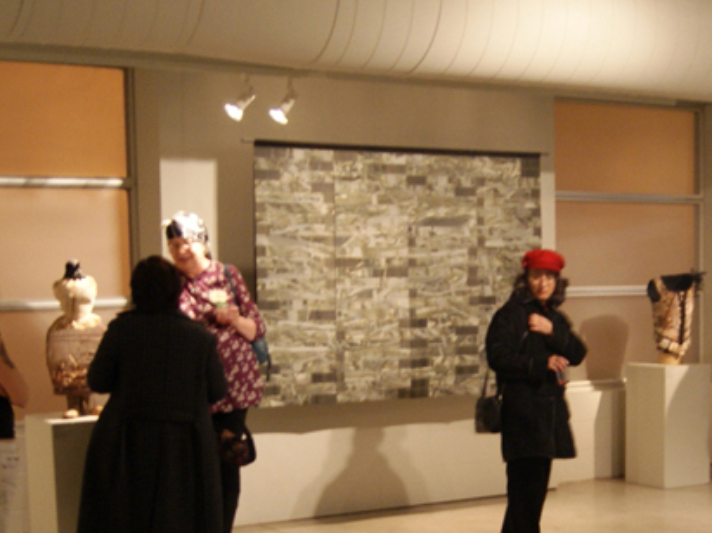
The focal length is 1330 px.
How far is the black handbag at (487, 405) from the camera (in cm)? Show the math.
Opposite edges: (496, 378), (497, 433)
True size ≈ 29.6 cm
Size in the image = √((497 − 496)² + (433 − 378)²) = 55 px
Distance = focal length × true size ÷ size in the image = 1330 × 29.6 ÷ 55 = 715.8 cm
